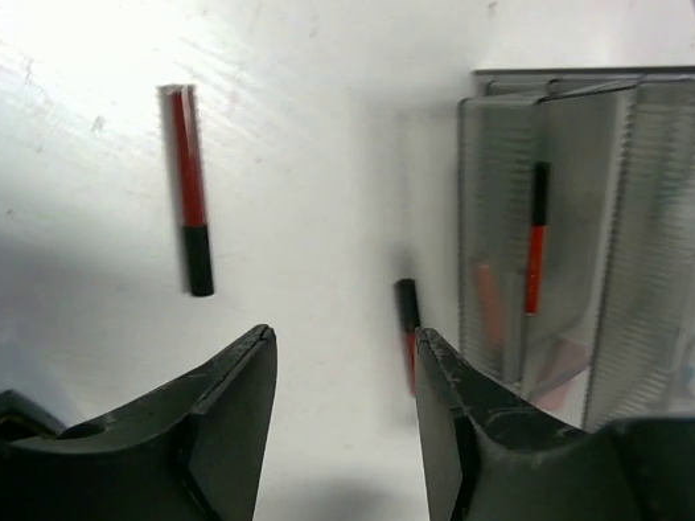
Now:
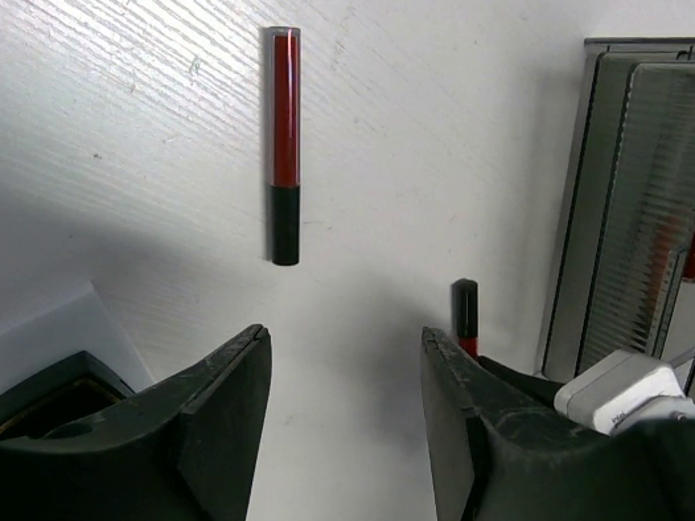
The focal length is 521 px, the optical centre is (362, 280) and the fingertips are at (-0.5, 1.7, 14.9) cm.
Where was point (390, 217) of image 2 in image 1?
[302, 244]
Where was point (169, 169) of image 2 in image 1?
[82, 218]
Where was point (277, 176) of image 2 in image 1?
[186, 218]
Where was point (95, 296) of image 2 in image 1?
[18, 339]
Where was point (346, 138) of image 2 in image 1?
[251, 176]
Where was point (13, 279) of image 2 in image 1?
out of view
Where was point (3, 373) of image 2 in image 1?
out of view
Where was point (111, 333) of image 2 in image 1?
[36, 372]
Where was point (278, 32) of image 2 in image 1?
[174, 89]
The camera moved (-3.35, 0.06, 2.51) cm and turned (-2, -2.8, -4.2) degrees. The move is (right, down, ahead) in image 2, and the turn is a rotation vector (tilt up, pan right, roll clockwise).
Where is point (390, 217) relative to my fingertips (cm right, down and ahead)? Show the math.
In image 1: (302, 244)
Lens distortion: small
With the camera's turn undone = (302, 244) rotated by (2, 2.8, 4.2) degrees = (331, 223)
Disparity in x = 331 - 390 = -59 px
Pixels from centre = 331 - 362 = -31 px
Depth = (focal length * move right - pixels from centre * move ahead) / disparity = (521 * (-3.35) - (-31) * 2.51) / (-59) = (-1745.35 - (-77.81)) / (-59) = -1667.54 / (-59) = 28.3 cm
Right of the camera = (x - centre x) * depth / focal length = (390 - 362) * 28.3 / 521 = 1.5 cm
Down from the camera = (y - centre y) * depth / focal length = (217 - 280) * 28.3 / 521 = -3.4 cm
Offset = (right, down, depth) - fingertips = (1.5, -3.4, 28.3) - (-0.5, 1.7, 14.9) = (2.0, -5.1, 13.4) cm
Between the fingers? no
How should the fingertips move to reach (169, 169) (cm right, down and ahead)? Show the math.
In image 1: (82, 218)
Lens distortion: small
With the camera's turn undone = (82, 218) rotated by (2, 2.8, 4.2) degrees = (118, 182)
Disparity in x = 118 - 169 = -51 px
Pixels from centre = 118 - 362 = -244 px
Depth = (focal length * move right - pixels from centre * move ahead) / disparity = (521 * (-3.35) - (-244) * 2.51) / (-51) = (-1745.35 - (-612.44)) / (-51) = -1132.91 / (-51) = 22.2 cm
Right of the camera = (x - centre x) * depth / focal length = (169 - 362) * 22.2 / 521 = -8.2 cm
Down from the camera = (y - centre y) * depth / focal length = (169 - 280) * 22.2 / 521 = -4.7 cm
Offset = (right, down, depth) - fingertips = (-8.2, -4.7, 22.2) - (-0.5, 1.7, 14.9) = (-7.7, -6.4, 7.3) cm
Between the fingers? no
